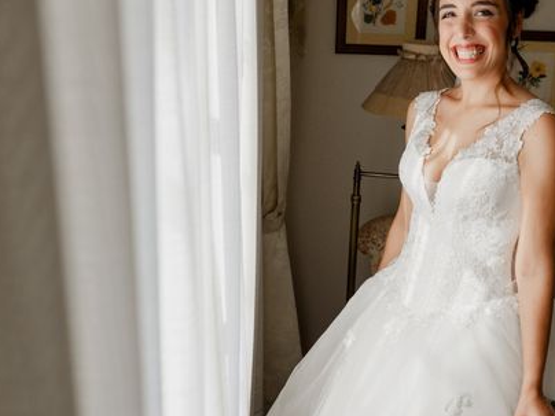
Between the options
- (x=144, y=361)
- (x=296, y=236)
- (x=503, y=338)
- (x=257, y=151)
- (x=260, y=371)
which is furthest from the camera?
(x=296, y=236)

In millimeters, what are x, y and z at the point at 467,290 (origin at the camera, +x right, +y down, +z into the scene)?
(443, 192, 1761)

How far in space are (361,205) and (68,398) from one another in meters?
2.75

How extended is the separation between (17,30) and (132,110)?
20 cm

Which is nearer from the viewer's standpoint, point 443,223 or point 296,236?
point 443,223

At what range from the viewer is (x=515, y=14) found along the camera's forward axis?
5.55 feet

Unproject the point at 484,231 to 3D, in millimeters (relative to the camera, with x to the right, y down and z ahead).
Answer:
(471, 53, 1728)

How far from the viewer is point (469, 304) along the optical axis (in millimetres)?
1751

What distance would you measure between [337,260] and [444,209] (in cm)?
144

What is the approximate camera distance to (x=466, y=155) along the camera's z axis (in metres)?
1.72

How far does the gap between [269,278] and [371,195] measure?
0.58 m

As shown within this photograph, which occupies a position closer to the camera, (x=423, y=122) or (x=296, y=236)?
(x=423, y=122)

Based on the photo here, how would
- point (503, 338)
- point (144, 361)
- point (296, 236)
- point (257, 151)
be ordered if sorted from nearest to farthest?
1. point (144, 361)
2. point (503, 338)
3. point (257, 151)
4. point (296, 236)

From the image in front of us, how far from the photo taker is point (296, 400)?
2004 mm

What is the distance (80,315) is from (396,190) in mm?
2701

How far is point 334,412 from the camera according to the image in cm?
177

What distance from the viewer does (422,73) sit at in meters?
2.39

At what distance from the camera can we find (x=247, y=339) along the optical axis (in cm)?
185

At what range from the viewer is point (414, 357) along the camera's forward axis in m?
1.71

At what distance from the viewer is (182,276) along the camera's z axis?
73cm

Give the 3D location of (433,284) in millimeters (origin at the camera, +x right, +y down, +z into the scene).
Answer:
(371, 183, 1808)

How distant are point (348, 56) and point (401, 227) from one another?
1.05 metres

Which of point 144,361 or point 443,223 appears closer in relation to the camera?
point 144,361
